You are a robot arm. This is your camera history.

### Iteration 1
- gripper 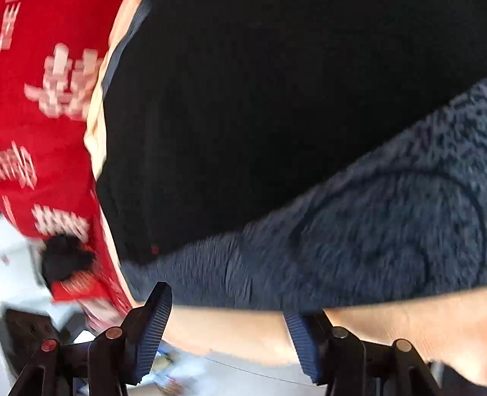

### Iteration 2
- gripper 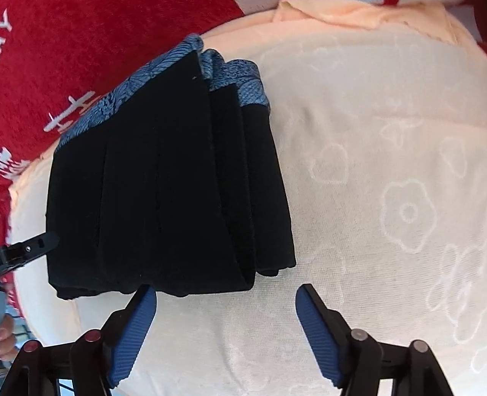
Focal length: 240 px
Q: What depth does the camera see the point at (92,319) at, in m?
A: About 0.268 metres
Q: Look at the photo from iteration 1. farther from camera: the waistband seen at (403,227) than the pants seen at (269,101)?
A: No
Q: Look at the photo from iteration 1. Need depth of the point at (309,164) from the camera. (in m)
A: About 0.102 metres
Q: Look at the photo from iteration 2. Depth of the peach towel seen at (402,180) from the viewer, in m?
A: About 0.143 metres
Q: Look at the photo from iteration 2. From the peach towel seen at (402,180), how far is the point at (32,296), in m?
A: About 0.789 metres
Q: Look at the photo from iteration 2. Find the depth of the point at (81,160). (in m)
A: About 0.198 metres
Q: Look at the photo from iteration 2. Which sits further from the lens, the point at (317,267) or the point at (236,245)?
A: The point at (317,267)
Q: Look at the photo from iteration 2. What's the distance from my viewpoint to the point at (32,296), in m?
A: About 0.404 metres
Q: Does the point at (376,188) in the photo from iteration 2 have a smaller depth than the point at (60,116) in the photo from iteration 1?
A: Yes
